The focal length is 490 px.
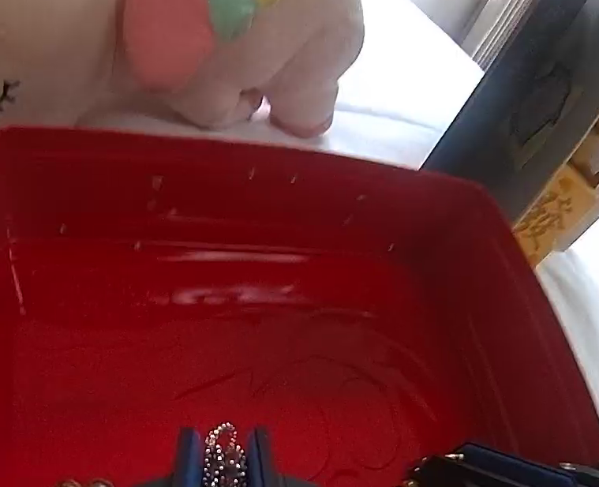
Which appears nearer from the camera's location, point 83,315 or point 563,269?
point 83,315

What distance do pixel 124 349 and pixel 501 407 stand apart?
191 mm

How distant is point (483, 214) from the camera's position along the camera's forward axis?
0.255m

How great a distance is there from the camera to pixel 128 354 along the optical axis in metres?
0.186

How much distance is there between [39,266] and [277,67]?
0.558 feet

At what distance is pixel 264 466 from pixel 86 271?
5.69 inches

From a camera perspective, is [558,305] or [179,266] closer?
[179,266]

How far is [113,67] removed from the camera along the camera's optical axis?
0.643 ft

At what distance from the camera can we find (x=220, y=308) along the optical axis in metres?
0.220

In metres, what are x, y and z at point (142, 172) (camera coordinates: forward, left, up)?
(0.191, 0.063, 0.031)

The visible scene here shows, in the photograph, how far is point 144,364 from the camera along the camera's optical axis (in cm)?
18.7

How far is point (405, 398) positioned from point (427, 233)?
0.319 ft

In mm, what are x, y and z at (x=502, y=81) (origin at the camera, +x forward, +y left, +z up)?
(250, -117, 95)

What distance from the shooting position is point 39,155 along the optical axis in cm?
16.6

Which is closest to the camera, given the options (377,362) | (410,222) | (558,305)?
(377,362)

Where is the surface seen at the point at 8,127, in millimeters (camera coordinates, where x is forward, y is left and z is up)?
(152, 103, 47)

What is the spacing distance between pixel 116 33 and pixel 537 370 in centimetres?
24.9

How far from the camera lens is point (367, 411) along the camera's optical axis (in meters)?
0.216

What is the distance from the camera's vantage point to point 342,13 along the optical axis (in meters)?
0.269

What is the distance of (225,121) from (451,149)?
0.141 metres

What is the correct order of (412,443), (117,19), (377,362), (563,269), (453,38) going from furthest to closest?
(453,38), (563,269), (377,362), (412,443), (117,19)

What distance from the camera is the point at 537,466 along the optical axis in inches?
6.13

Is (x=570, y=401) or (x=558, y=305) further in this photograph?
(x=558, y=305)
